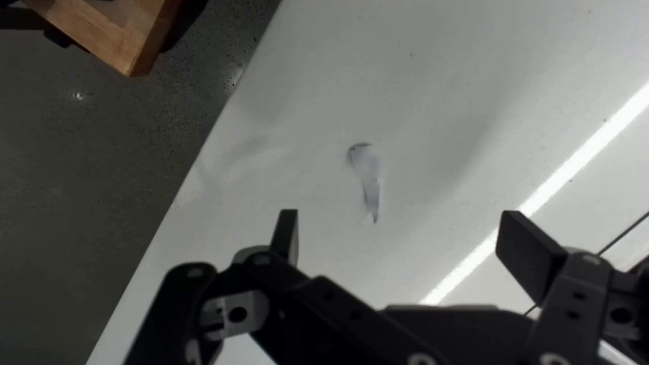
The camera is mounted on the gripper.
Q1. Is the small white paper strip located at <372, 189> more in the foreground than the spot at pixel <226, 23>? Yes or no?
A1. yes

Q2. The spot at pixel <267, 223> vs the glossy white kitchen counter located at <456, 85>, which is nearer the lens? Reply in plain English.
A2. Checking the spot at pixel <267, 223> against the glossy white kitchen counter located at <456, 85>, the one with less depth is the glossy white kitchen counter located at <456, 85>.

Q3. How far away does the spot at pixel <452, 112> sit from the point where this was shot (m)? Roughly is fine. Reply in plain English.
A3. The spot at pixel <452, 112> is at a depth of 0.18 meters.

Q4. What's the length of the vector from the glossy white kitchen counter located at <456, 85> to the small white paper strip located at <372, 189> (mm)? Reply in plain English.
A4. The direct distance between the glossy white kitchen counter located at <456, 85> and the small white paper strip located at <372, 189> works out to 66 millimeters.

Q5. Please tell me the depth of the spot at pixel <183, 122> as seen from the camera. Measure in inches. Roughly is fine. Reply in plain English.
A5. Relative to the camera, the spot at pixel <183, 122> sits at a depth of 45 inches.

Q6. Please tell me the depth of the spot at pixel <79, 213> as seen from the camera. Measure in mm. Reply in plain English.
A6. The estimated depth of the spot at pixel <79, 213> from the camera is 1315 millimeters.

